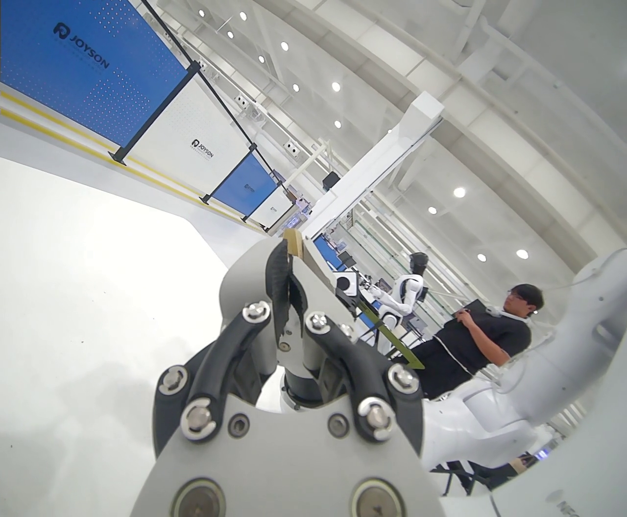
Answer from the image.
(1) How far does the point at <438, 230> lie from the point of view of this shot?
Options: 5.9 m | 2.7 m
Solution: 5.9 m
(2) What's the camera depth reading for the point at <404, 58>?
Options: 7.3 m | 3.5 m
Solution: 3.5 m
(3) Let me know the depth of the point at <415, 260>.
Options: 2.5 m | 4.0 m | 6.5 m | 10.6 m
Solution: 2.5 m
(4) How far away does the point at <383, 233> sit from the point where this was shot?
Options: 26.4 m | 16.4 m | 10.2 m | 6.3 m
Solution: 6.3 m
(5) Which sits in front relative to the camera, the point at <132, 44> or the point at <124, 458>?
Options: the point at <124, 458> | the point at <132, 44>
Solution: the point at <124, 458>
(6) What's the distance from my viewpoint to the point at <146, 70>?
Options: 1.1 m | 2.8 m | 1.7 m | 0.7 m
Solution: 1.7 m
(7) What distance is there between the point at <404, 58> and the point at <415, 260>?
Options: 1.7 m | 14.4 m | 3.4 m | 7.0 m
Solution: 3.4 m
